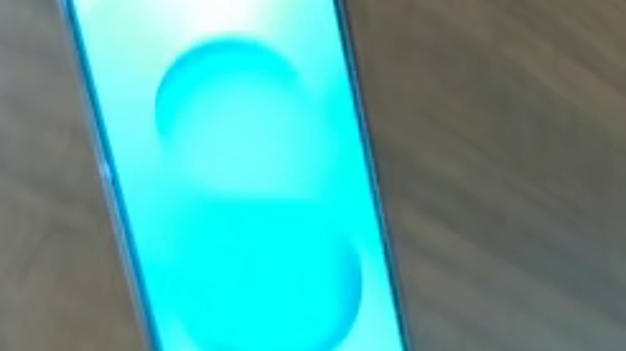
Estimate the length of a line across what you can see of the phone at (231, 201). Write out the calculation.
Actual span ≈ 7.1 cm
Edge pixels: (115, 228), (373, 169)
Span in the image = √((373 - 115)² + (228 - 169)²) = 265 px
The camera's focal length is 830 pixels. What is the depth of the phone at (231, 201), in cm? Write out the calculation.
Distance = focal length × actual span / span in the image = 830 × 7.1 / 265 = 22.2 cm
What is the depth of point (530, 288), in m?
0.264
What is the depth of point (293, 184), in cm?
22.7
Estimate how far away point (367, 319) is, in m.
0.238
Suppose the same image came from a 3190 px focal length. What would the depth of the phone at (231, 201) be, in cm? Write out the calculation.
Distance = focal length × actual span / span in the image = 3190 × 7.1 / 265 = 85.5 cm
